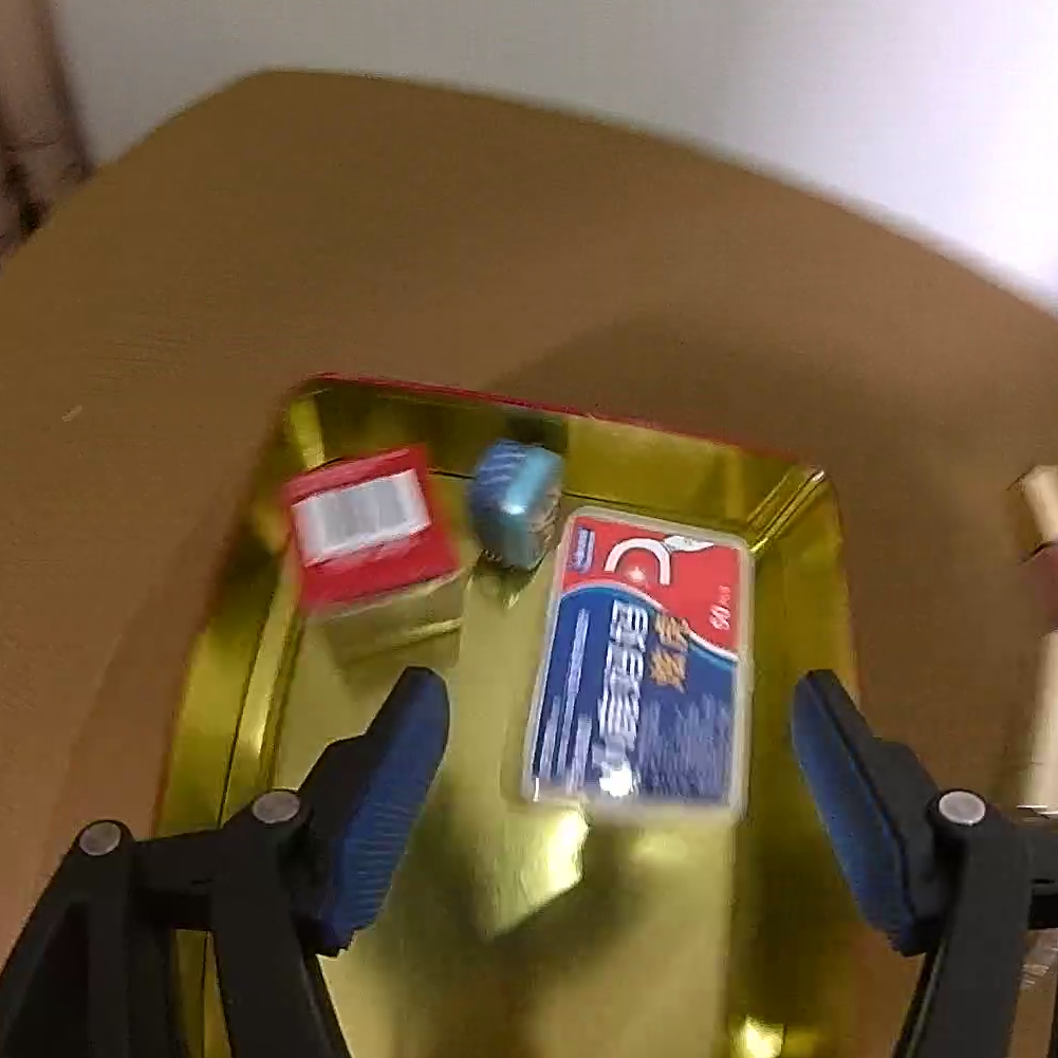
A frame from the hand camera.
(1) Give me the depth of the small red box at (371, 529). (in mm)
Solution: 179 mm.
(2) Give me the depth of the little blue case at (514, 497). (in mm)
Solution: 201 mm.
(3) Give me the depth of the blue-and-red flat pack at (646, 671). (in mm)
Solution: 187 mm.
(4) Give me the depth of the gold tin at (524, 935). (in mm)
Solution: 169 mm.
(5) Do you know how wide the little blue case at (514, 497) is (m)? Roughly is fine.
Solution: 0.03 m.
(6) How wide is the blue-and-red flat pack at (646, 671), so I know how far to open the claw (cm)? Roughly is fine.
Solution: 6 cm.
